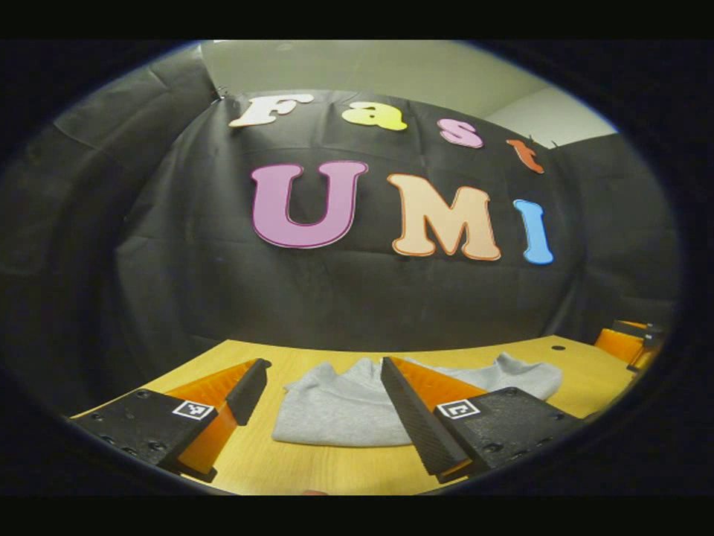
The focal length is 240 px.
1. Find the distance between the surface at (462, 410) and the camera. Measure in m.
0.067 metres
2. Which one's further back, the surface at (510, 187) or the surface at (280, 356)?
the surface at (510, 187)
3. How far would I have to move to get from the surface at (370, 96) to the surface at (204, 259) in a straight line (m)?
0.943 metres
4. Checking: how far is the surface at (300, 368) from my camera right now (m)?
0.485 metres
5. What's the distance to the surface at (387, 226) from the camera position (m)?
0.662 metres
6. Checking: how far is the surface at (370, 96) from my camera right now (m)?
0.745 metres
7. From this vantage point, how far off is the surface at (204, 259) (m)?
0.550 metres
